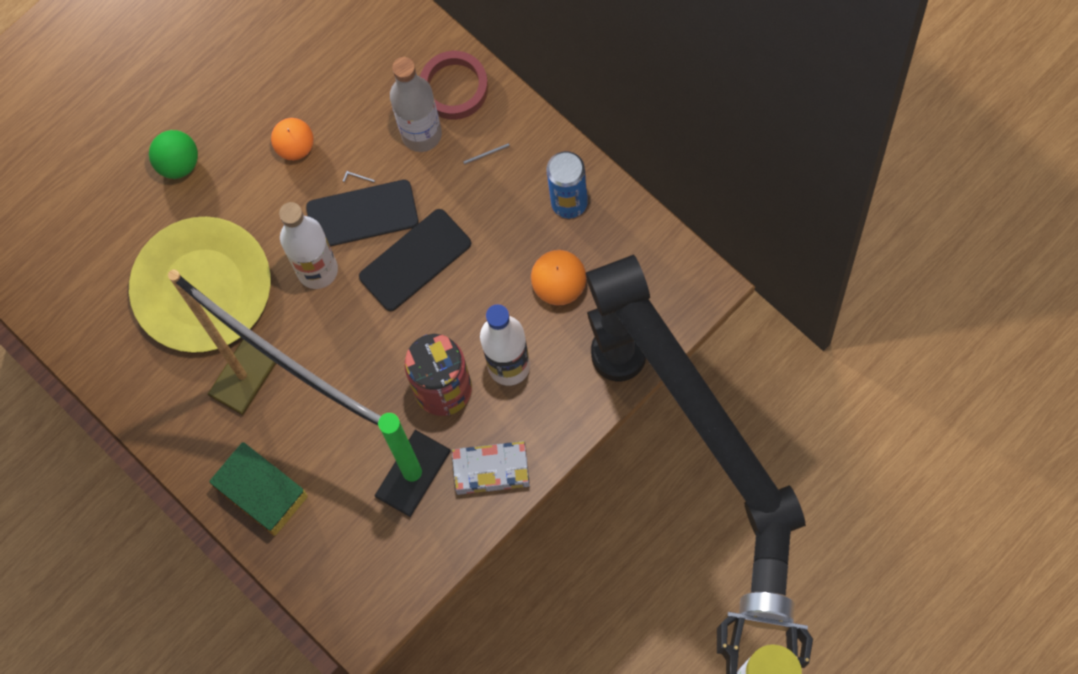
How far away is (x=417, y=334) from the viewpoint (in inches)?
115.57

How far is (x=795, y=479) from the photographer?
3.722 metres

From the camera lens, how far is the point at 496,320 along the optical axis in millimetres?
2693

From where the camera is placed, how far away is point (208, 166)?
9.936 feet

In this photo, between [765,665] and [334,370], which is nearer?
[765,665]

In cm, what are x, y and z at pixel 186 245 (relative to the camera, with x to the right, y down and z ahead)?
(-51.0, -13.2, 298.5)

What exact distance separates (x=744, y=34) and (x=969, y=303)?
1.079 metres

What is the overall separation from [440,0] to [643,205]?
3.782 feet

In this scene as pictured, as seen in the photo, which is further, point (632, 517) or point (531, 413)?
point (632, 517)

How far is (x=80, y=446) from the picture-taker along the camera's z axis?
3811 mm

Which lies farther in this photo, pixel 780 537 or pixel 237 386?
pixel 237 386

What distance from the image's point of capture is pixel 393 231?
2977mm

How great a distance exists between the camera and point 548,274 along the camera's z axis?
2878 mm

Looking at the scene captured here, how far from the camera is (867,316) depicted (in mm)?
3806

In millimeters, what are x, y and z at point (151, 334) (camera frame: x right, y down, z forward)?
(-551, -4, 2933)

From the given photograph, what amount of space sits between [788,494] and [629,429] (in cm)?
103.7

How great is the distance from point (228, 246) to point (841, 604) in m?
1.335
